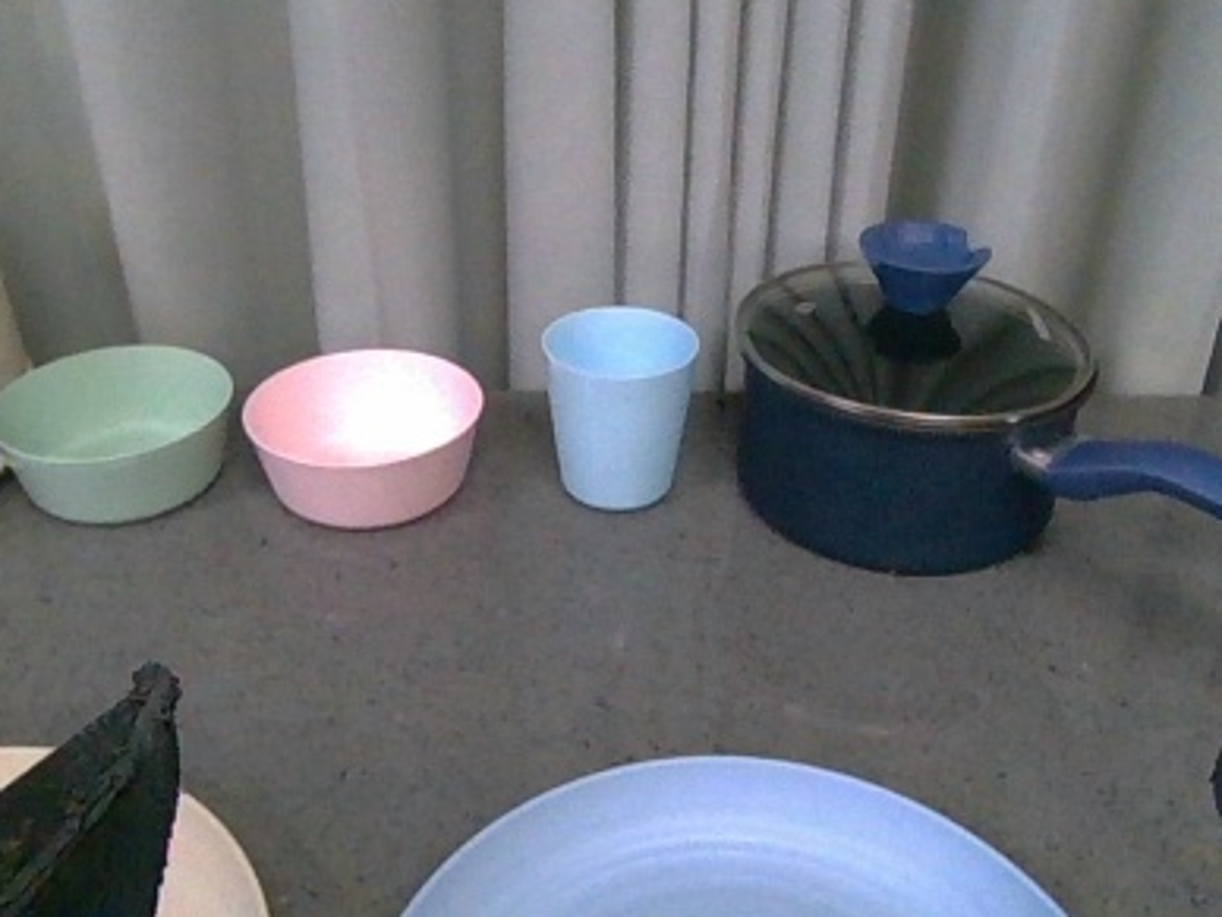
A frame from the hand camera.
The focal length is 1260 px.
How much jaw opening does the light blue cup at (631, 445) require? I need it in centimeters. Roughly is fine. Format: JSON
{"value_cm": 6}
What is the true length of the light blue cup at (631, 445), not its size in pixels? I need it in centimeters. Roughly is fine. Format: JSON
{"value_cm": 10}
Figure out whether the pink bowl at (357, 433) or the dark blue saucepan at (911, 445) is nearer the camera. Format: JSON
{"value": "dark blue saucepan"}
